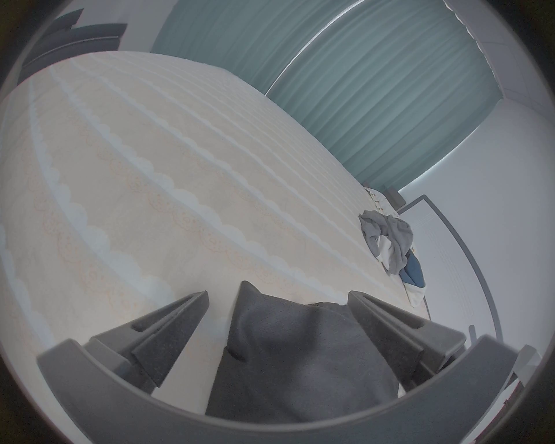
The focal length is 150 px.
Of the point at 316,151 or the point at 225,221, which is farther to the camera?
the point at 316,151

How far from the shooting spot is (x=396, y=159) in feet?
3.980

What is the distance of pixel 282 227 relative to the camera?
0.187 meters

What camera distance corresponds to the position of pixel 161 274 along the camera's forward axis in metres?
0.084

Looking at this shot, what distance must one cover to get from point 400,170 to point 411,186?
0.211 metres

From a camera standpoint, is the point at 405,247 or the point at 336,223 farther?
the point at 405,247

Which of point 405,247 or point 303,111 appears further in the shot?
point 303,111

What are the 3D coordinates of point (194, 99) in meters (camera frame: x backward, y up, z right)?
(-0.232, 0.254, -0.169)

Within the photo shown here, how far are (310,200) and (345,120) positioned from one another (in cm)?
132.2

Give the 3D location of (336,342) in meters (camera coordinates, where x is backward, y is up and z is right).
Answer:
(-0.116, -0.117, 0.059)

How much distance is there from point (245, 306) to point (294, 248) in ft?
0.313

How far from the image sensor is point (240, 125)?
0.285 metres

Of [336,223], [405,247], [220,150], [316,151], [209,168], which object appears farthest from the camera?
[316,151]

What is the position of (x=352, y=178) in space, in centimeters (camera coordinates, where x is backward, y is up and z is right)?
(-103.8, 33.1, 57.5)

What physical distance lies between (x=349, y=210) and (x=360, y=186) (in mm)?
852

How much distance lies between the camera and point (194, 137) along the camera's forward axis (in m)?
0.173

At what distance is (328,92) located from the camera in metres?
0.985

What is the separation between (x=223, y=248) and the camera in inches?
4.91

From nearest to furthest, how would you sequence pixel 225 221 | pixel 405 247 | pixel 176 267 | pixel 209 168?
pixel 176 267, pixel 225 221, pixel 209 168, pixel 405 247

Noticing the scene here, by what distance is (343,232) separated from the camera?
311 mm

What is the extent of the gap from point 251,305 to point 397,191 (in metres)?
1.975

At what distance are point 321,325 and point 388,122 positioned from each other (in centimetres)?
165.6

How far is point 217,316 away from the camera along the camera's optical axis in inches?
3.63
